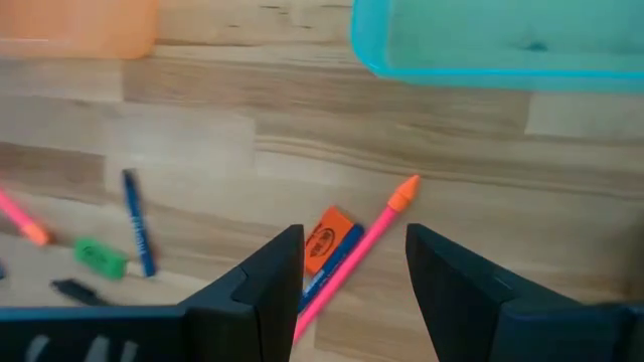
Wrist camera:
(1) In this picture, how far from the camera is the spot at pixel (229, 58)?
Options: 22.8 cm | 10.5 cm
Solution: 22.8 cm
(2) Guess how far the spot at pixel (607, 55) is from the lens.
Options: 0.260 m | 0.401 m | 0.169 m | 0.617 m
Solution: 0.169 m
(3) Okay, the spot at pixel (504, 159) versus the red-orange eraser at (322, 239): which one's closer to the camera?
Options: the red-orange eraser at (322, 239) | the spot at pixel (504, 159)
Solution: the spot at pixel (504, 159)
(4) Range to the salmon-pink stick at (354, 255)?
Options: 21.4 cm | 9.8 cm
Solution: 21.4 cm
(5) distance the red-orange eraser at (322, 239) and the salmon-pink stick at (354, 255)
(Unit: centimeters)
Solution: 2.4 cm
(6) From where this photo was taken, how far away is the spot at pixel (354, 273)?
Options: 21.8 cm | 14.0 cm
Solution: 21.8 cm
